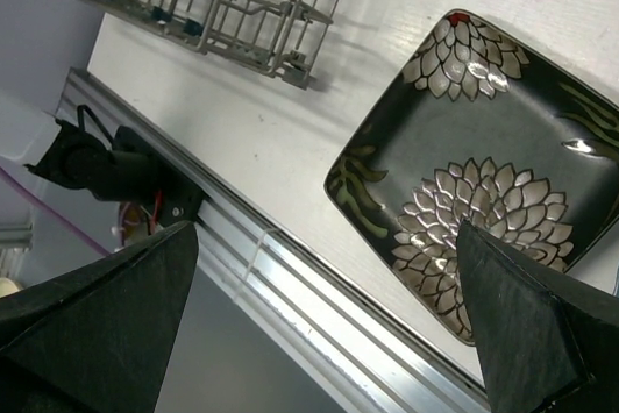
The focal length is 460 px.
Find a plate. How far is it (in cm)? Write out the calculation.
Position in the image: (483, 135)
Opposite edges: (390, 264), (570, 76)
Apparent size = √((570 − 390)² + (264 − 76)²) = 260 px
Physical size ≈ 19.2 cm
Depth = focal length × physical size ÷ apparent size = 460 × 19.2 ÷ 260 = 34.0 cm
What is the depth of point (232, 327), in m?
0.50
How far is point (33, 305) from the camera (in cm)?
7.9
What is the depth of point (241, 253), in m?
0.50
